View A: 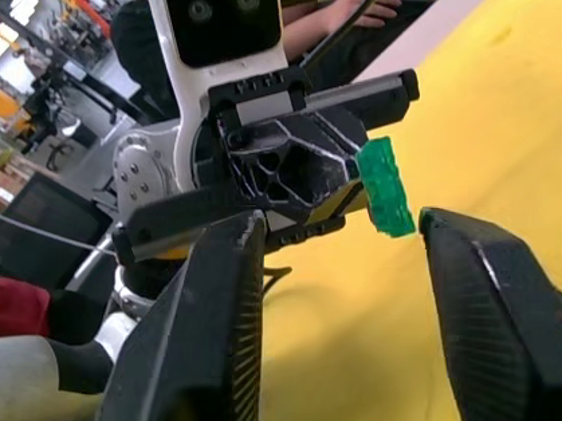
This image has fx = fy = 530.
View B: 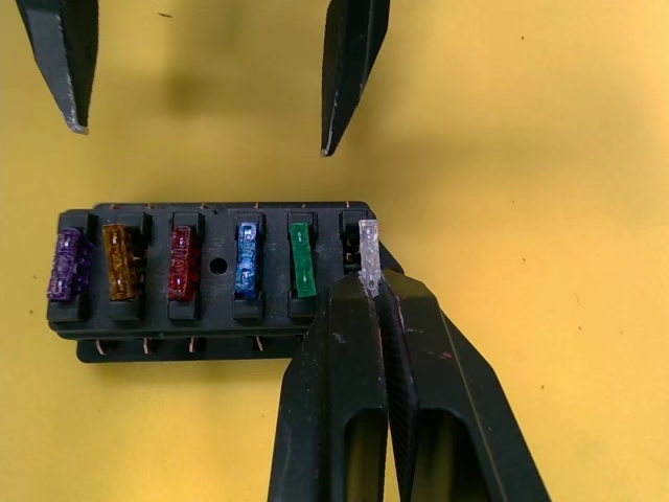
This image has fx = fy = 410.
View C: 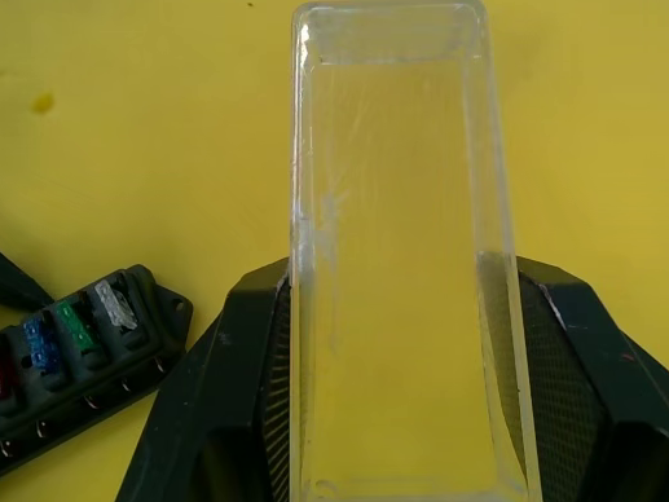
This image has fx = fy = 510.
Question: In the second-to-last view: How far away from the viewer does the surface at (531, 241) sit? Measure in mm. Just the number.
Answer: 145

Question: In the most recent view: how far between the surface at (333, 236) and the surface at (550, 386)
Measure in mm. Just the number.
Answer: 44

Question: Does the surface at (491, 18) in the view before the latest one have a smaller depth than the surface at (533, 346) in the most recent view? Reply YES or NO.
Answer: NO

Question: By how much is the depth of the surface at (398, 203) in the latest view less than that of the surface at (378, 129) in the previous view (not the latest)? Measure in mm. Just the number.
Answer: 52

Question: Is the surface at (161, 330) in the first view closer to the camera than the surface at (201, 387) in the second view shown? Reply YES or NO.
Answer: YES

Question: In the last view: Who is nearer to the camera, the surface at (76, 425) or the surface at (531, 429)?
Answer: surface at (531, 429)

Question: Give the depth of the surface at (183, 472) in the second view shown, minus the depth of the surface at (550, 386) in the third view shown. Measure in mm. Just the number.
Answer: 47

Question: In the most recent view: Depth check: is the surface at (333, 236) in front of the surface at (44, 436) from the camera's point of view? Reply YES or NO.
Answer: YES

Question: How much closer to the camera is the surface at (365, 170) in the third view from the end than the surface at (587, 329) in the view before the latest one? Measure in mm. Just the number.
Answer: 29

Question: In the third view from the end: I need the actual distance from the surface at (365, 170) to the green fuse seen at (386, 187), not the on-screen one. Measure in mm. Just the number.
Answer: 6

